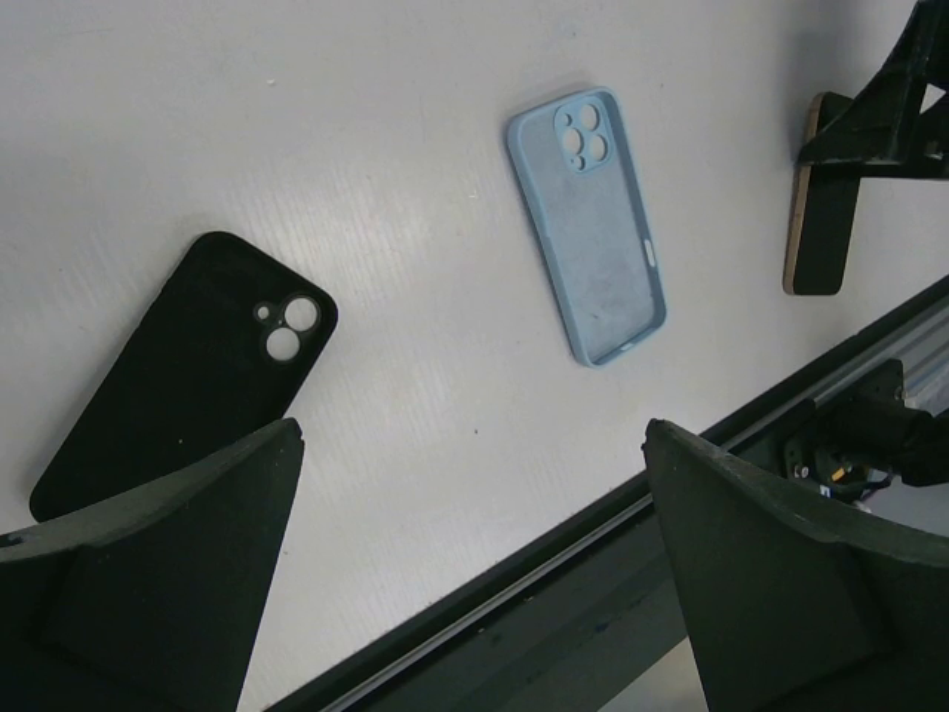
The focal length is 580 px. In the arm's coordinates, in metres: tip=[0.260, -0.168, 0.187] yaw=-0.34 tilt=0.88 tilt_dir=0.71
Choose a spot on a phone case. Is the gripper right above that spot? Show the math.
Phone case: at (568, 147)
Going straight down, the gripper lands at: (301, 356)
Gap right in the image ≈ 0.167 m
Gap up in the image ≈ 0.119 m
Image right, in the arm's axes = (cos(yaw), sin(yaw)) = (cos(-0.34), sin(-0.34)) = (0.943, -0.333)
Image up, in the arm's axes = (-sin(yaw), cos(yaw)) = (0.333, 0.943)
Move = gap right × image right + gap up × image up = 0.167 × (0.943, -0.333) + 0.119 × (0.333, 0.943) = (0.197, 0.057) m
Goal = tip + move = (0.260, -0.168) + (0.197, 0.057) = (0.457, -0.111) m
Length of the move = √(0.197² + 0.057²) = 0.205 m
Lined up (within 0.02 m)? 0.205 ≥ 0.02, so no
